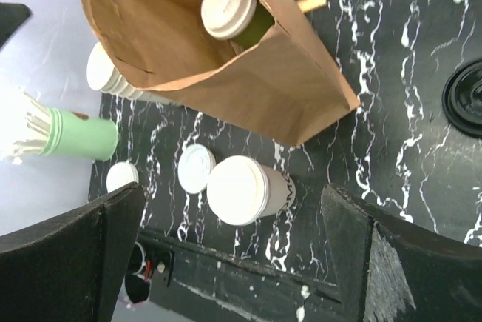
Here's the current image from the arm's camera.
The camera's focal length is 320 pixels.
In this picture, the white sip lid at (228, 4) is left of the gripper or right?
left
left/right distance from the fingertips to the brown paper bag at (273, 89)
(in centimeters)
right: 3.8 centimeters
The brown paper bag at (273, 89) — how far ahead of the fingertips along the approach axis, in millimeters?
approx. 181 millimeters
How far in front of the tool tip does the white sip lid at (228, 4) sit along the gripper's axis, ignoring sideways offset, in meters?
approx. 0.349 meters
